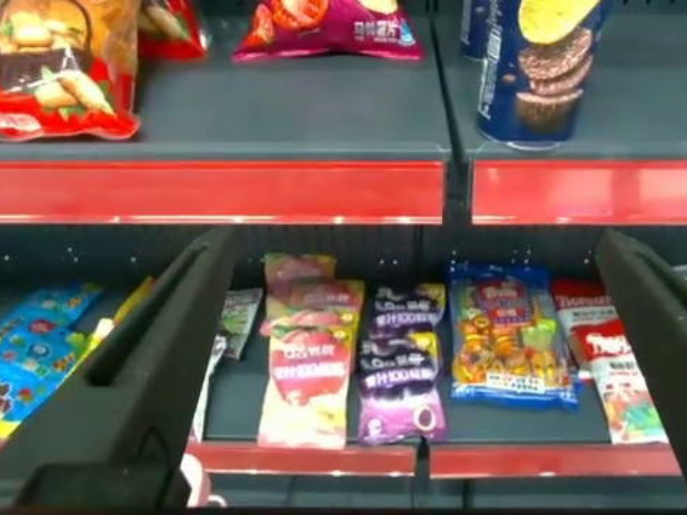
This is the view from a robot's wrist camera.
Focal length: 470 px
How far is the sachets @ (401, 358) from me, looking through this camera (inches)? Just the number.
25.0
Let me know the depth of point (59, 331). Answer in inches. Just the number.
28.1
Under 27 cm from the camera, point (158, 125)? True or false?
false
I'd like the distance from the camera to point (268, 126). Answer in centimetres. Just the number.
33.1
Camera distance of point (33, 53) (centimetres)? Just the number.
33.0
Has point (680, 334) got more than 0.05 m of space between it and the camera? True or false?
true
